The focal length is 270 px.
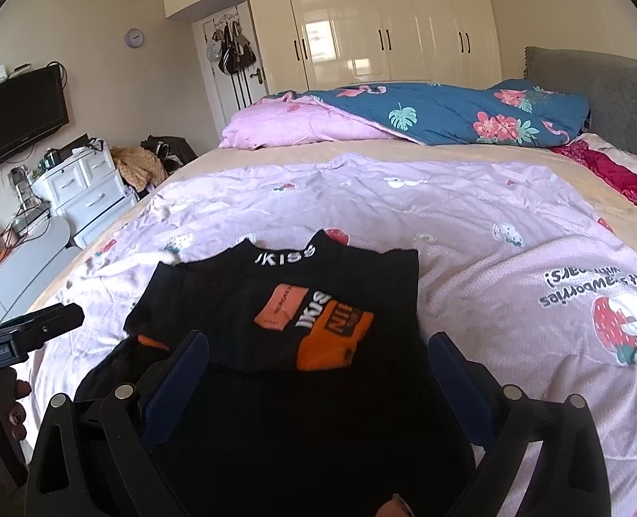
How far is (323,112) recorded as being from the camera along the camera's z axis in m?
1.080

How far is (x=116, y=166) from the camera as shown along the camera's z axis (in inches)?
53.92

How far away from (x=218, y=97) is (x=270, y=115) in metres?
2.452

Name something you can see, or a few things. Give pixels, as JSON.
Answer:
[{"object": "bed", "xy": [542, 163]}]

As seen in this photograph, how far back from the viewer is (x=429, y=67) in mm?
1949

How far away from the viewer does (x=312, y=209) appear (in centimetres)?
52.6

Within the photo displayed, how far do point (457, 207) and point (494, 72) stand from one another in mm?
2671

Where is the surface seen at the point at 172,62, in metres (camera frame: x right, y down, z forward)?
(-1.624, -2.188, 2.097)

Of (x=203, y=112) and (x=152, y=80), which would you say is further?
(x=203, y=112)

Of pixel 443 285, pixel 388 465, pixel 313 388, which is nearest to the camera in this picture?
pixel 388 465

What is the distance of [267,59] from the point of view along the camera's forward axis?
6.943 ft

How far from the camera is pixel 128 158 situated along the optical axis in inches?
58.64

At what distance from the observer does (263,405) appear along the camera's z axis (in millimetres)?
210

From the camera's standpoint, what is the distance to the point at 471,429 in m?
0.064

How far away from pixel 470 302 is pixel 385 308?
0.355 ft

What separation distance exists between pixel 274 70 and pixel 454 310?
9.080 feet

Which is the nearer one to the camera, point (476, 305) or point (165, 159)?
point (476, 305)

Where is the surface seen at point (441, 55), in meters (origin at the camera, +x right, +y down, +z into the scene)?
(1.165, -1.931, 1.836)
